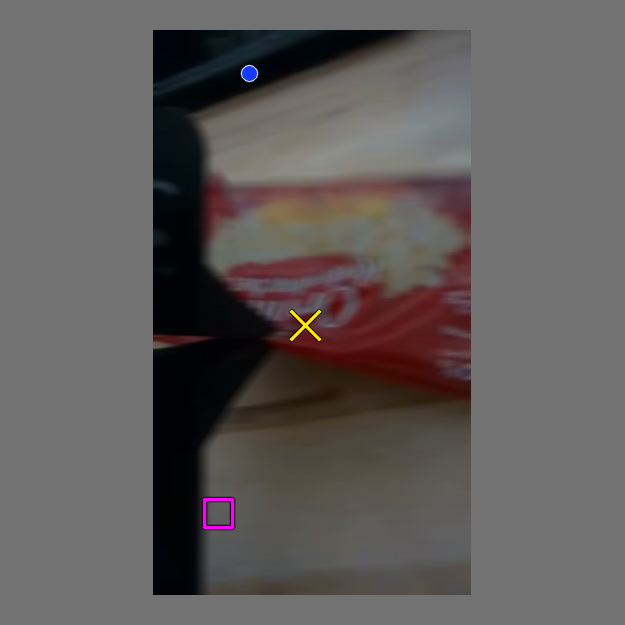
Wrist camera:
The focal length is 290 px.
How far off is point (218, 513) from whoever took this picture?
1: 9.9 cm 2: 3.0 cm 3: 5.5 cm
1
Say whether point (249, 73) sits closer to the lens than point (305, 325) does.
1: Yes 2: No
2
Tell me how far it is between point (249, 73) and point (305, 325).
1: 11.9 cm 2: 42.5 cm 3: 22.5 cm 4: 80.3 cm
3
